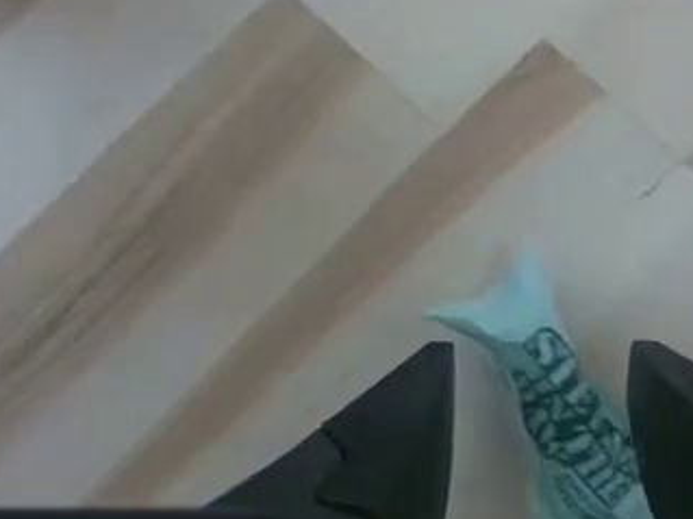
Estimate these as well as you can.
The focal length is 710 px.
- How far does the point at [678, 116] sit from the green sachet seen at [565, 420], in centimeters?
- 6 centimeters
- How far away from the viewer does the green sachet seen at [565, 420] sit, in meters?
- 0.11 meters
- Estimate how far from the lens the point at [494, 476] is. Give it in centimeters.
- 12 centimeters
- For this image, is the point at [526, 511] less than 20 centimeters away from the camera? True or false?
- True
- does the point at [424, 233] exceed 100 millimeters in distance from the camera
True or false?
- True
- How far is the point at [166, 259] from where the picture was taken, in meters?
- 0.13 meters
